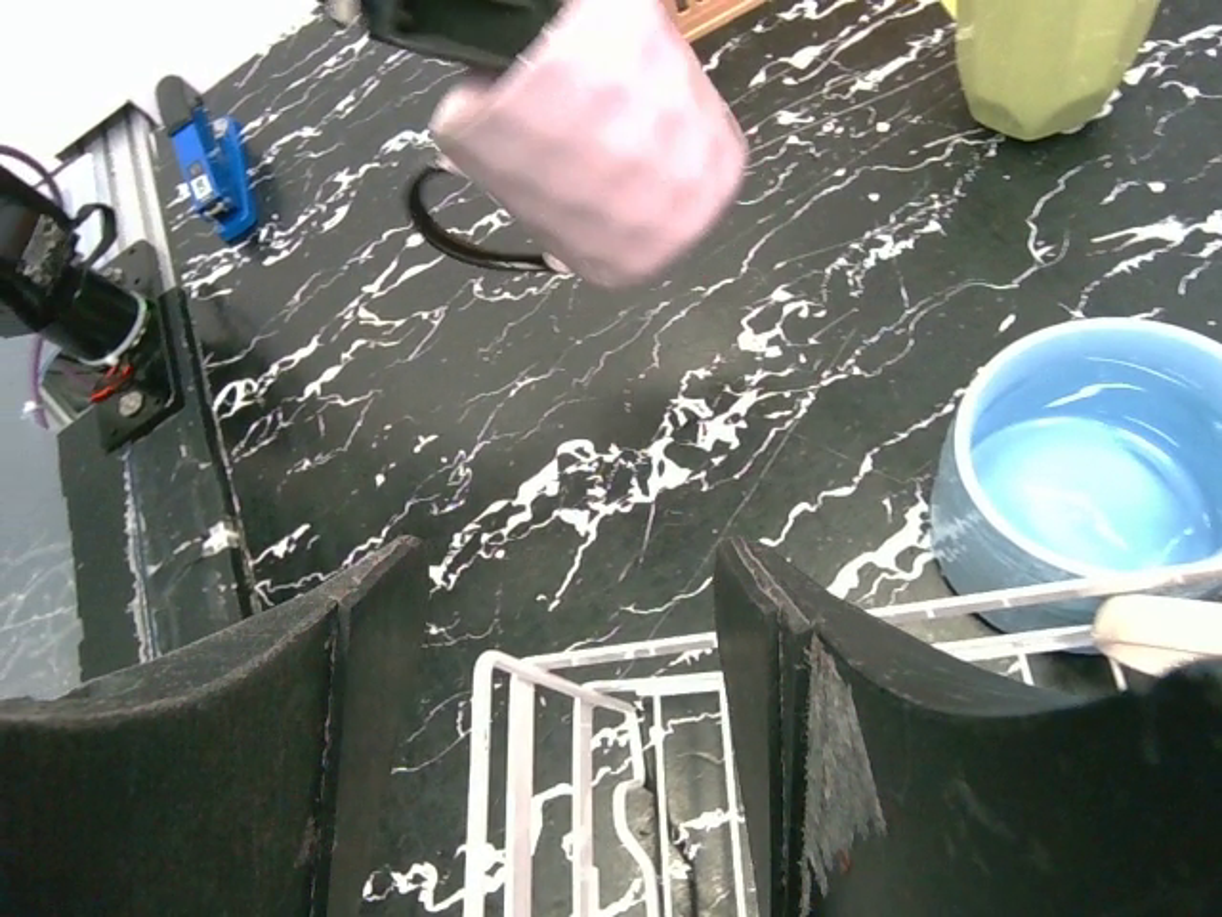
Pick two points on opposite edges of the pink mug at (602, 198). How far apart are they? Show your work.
Real size: about 8.5 cm
Opposite edges: (506, 71), (658, 272)
Size in the image = sqrt((658 - 506)^2 + (272 - 71)^2) = 252 px
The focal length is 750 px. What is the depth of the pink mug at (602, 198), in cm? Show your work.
Distance from the camera = focal length * real size / size in the image = 750 * 8.5 / 252 = 25.3 cm
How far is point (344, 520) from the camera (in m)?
0.44
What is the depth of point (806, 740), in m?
0.10
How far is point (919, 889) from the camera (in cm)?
6.9
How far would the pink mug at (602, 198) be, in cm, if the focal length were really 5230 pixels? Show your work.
Distance from the camera = focal length * real size / size in the image = 5230 * 8.5 / 252 = 176.4 cm
